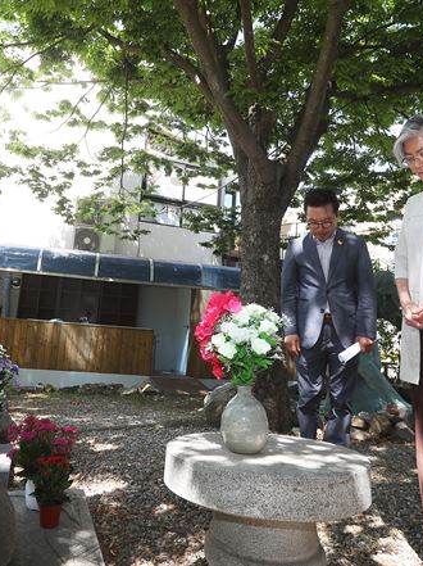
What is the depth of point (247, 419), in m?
2.518
